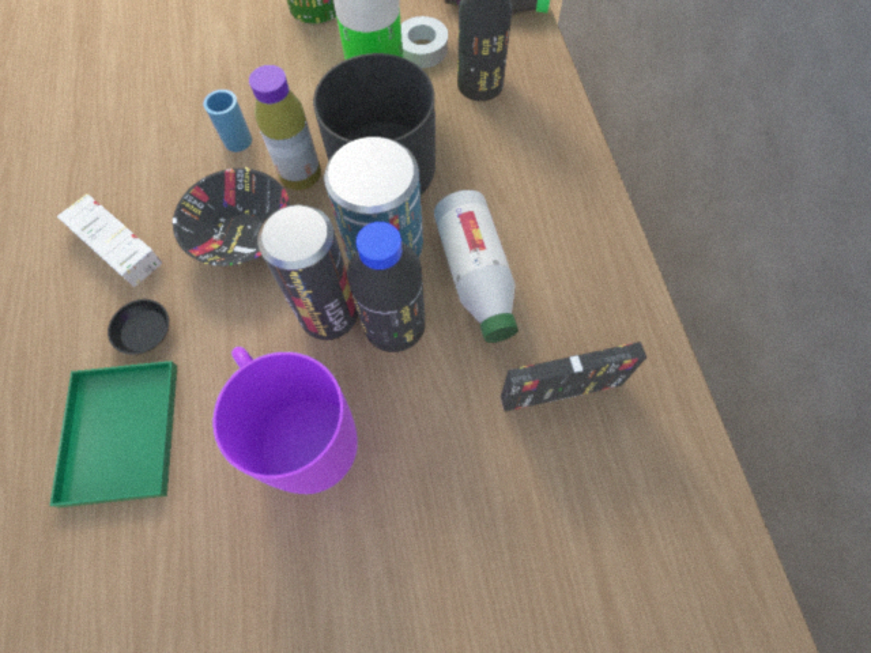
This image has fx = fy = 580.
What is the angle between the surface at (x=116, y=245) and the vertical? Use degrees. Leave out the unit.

90

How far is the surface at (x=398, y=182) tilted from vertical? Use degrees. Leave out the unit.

90

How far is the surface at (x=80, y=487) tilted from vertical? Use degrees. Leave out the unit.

90

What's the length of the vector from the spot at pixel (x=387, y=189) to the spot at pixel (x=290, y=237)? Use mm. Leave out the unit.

88

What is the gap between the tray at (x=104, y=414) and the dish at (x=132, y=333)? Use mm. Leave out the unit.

9

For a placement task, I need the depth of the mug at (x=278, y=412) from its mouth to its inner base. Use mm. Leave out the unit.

96

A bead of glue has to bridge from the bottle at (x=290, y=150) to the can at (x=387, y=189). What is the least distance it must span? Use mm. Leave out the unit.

66

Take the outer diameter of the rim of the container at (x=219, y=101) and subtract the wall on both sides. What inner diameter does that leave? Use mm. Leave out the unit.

26

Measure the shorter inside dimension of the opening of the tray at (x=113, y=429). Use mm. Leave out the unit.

82

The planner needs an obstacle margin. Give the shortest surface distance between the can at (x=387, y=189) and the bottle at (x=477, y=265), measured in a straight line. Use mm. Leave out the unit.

14

